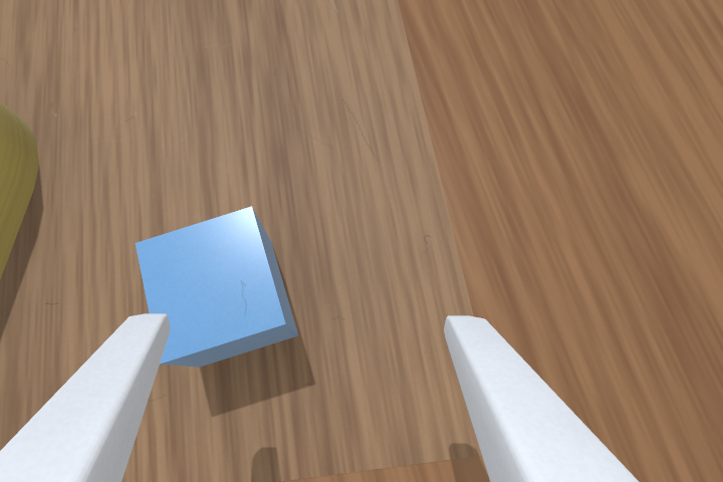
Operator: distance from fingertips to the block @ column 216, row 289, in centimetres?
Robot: 4 centimetres
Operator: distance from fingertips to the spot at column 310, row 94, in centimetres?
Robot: 12 centimetres
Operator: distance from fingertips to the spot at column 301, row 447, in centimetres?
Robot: 7 centimetres
